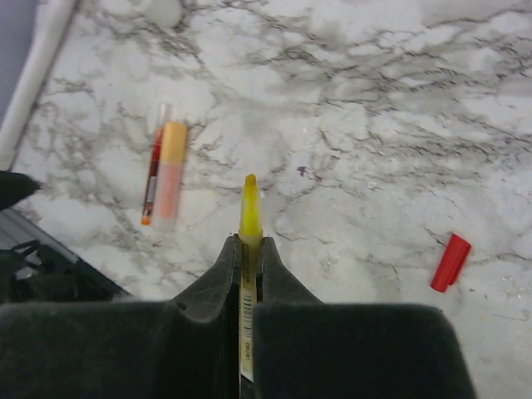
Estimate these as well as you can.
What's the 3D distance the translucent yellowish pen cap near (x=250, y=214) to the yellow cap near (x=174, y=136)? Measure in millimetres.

Approximately 235 millimetres.

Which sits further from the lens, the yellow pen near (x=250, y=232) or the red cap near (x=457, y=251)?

The red cap.

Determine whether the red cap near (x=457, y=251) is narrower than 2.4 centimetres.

Yes.

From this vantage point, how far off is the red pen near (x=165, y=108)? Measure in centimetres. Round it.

Approximately 37 centimetres.

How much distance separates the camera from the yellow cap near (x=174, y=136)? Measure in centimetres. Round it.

Approximately 34 centimetres.

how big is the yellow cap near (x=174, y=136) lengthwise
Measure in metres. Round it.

Approximately 0.04 metres.

